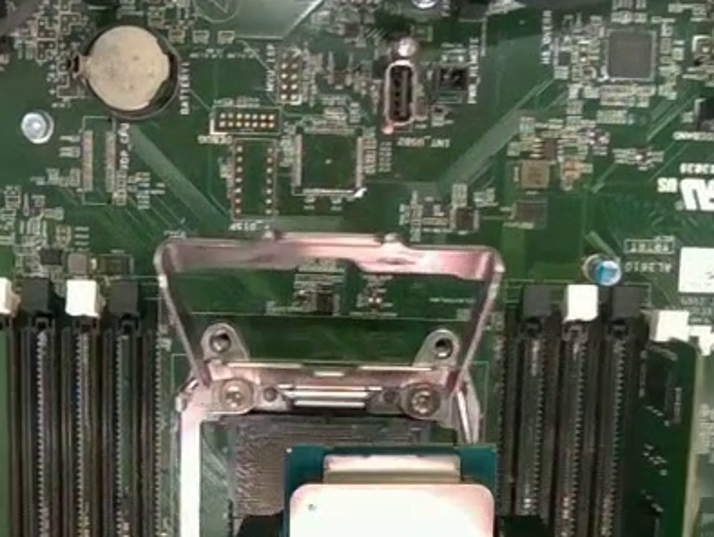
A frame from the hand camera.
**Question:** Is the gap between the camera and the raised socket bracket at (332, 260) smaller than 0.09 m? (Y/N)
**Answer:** N

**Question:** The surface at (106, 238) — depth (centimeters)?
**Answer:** Roughly 18.0 cm

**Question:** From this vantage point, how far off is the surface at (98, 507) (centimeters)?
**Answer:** Roughly 18.5 cm

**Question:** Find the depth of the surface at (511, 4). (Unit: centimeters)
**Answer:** Roughly 17.7 cm

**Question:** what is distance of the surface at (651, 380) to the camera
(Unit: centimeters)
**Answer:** Roughly 17.2 cm

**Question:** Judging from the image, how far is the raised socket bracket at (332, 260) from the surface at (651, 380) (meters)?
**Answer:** Roughly 0.082 m

